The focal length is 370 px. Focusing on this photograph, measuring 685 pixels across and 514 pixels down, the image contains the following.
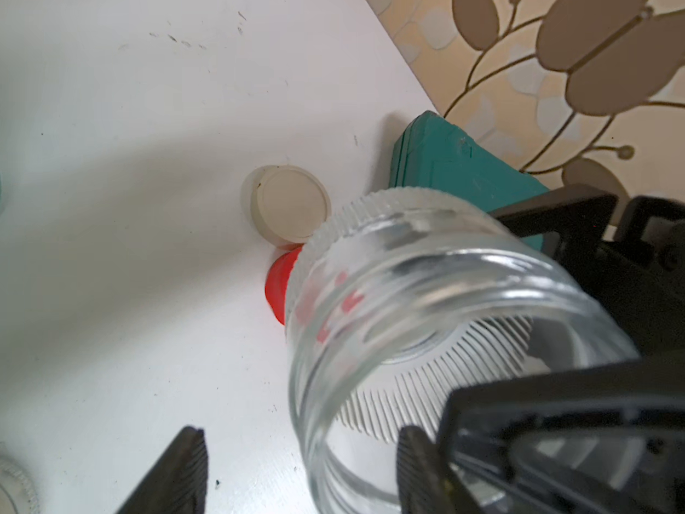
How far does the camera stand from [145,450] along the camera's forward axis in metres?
0.248

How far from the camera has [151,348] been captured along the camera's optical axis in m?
0.267

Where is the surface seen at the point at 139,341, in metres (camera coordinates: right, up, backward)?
(-0.155, -0.060, -0.265)

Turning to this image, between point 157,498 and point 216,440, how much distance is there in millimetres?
232

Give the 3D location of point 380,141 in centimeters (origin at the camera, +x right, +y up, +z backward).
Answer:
(4.5, 13.7, -46.1)

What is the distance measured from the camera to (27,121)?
265mm

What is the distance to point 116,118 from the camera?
30.3cm

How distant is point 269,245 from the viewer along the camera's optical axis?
1.124 feet

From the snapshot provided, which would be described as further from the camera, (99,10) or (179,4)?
(179,4)

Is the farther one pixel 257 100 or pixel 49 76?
pixel 257 100

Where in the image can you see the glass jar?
(404, 319)

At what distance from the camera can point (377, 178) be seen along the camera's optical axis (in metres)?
0.439

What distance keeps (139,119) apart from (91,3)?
0.129 metres

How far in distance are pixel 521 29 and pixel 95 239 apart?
21.95 inches

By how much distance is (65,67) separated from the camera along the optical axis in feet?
0.961

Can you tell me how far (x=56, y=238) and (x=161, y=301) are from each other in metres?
0.089

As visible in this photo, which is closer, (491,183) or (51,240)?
(51,240)

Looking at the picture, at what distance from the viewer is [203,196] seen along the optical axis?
0.324m
